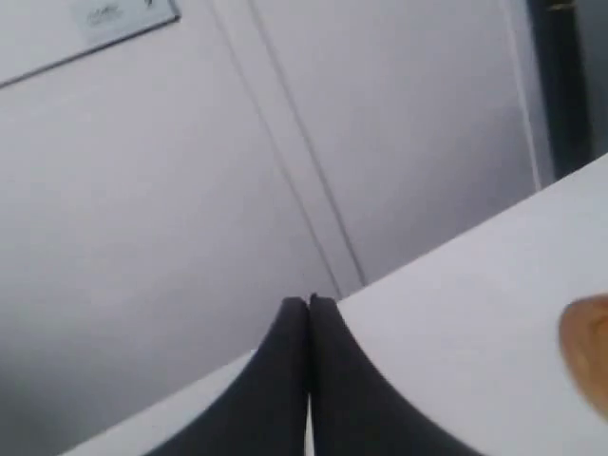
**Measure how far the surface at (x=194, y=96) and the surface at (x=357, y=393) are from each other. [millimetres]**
851 mm

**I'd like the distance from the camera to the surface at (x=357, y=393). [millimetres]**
77 mm

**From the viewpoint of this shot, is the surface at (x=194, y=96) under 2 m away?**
yep

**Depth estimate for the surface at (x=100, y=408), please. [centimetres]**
100.6 cm

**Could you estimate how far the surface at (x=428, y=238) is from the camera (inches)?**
44.2 in

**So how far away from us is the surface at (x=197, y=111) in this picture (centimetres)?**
87.5 cm

